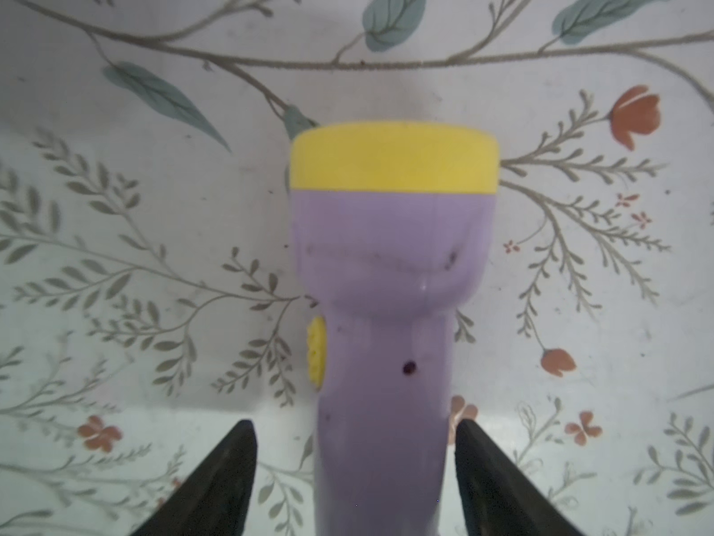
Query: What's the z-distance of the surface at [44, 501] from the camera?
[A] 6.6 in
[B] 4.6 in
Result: B
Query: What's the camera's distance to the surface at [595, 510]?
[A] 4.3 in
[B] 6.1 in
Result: A
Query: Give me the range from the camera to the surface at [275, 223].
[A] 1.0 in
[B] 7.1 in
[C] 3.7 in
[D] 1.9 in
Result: C
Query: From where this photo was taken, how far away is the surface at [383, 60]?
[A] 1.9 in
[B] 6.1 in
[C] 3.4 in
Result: C
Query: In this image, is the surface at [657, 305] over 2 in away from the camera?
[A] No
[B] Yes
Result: B
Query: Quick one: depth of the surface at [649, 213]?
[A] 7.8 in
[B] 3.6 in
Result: B
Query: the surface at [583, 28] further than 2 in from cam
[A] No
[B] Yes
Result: B
